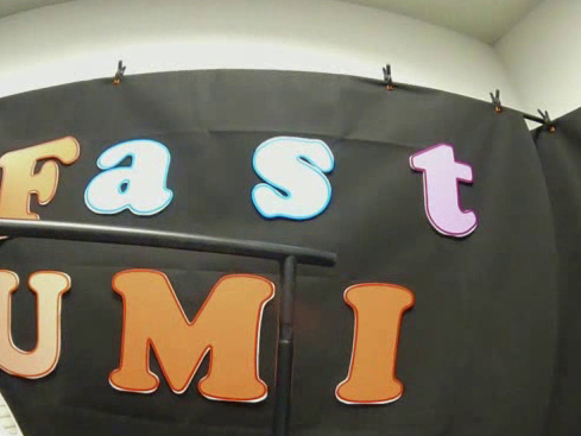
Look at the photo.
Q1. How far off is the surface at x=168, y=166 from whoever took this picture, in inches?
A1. around 37 in

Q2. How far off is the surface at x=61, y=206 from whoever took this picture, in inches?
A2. around 35 in

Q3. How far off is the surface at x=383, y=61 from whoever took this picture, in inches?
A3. around 59 in

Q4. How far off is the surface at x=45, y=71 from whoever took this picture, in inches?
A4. around 44 in

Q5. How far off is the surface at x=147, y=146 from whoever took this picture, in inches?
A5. around 38 in

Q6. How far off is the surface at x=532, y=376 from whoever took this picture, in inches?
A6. around 32 in

